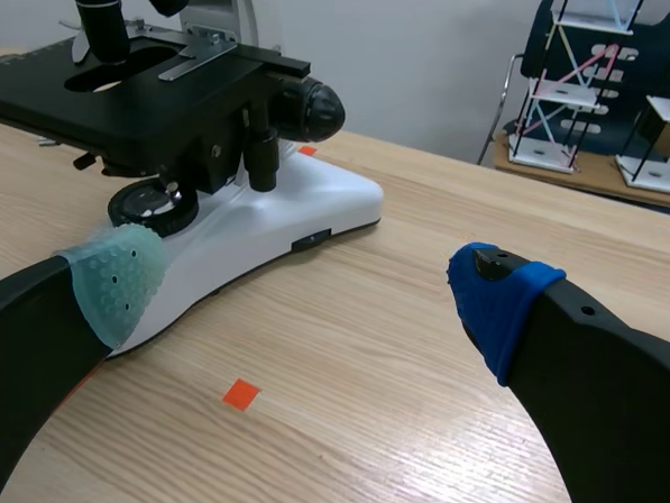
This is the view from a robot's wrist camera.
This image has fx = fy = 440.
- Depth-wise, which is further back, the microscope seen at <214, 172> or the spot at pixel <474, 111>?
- It would be the spot at pixel <474, 111>.
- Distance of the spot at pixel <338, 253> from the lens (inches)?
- I'd estimate 16.7in.
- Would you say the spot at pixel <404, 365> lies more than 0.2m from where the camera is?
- Yes
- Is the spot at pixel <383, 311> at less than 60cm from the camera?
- Yes
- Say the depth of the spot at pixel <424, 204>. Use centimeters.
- It's roughly 49.0cm from the lens.
